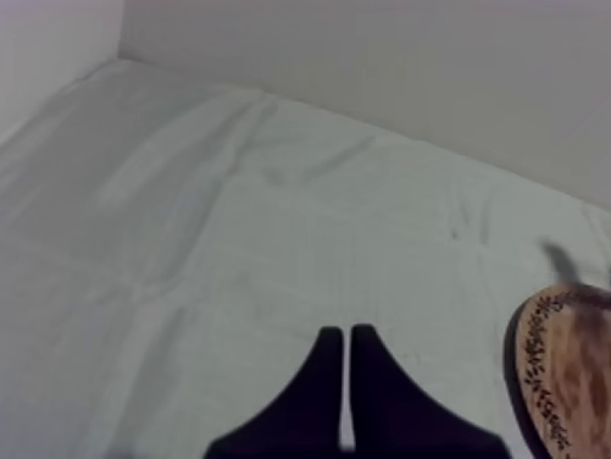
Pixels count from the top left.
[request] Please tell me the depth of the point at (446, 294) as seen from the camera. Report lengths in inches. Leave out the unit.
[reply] 17
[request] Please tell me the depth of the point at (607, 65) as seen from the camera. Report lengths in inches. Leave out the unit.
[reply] 23
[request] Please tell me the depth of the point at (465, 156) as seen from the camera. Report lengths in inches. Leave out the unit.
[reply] 27
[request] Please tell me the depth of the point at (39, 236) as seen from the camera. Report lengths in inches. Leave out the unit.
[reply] 14
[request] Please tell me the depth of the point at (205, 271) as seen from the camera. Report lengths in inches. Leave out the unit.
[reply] 15
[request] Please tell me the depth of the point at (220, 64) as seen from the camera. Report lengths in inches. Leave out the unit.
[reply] 26
